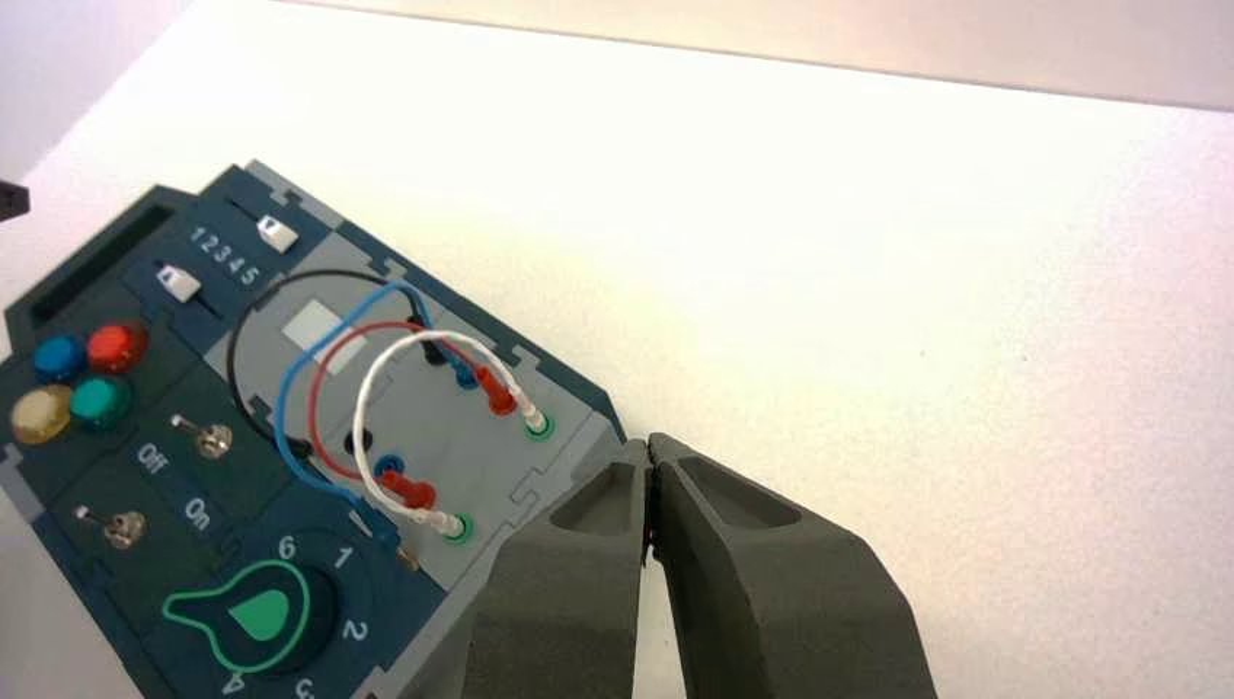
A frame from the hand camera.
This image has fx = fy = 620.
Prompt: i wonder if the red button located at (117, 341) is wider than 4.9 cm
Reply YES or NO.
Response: NO

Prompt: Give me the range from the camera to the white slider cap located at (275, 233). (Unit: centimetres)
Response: Depth: 34.7 cm.

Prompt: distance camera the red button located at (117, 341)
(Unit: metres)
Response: Looks like 0.336 m.

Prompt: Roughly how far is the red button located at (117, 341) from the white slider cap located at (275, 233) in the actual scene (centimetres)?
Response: approx 10.2 cm

